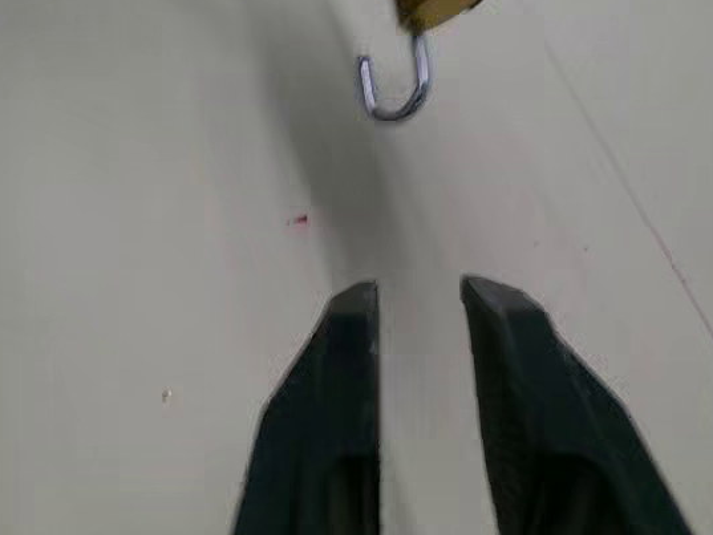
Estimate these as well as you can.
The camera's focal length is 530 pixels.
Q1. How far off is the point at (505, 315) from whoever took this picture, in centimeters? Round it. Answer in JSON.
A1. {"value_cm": 7}

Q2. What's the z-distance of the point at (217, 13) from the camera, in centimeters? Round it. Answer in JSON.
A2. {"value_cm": 30}

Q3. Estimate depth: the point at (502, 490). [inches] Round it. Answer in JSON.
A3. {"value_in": 3}

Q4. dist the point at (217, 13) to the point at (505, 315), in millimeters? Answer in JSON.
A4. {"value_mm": 287}

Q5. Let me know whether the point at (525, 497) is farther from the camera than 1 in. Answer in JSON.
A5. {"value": true}

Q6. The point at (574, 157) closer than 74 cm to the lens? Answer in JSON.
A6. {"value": true}

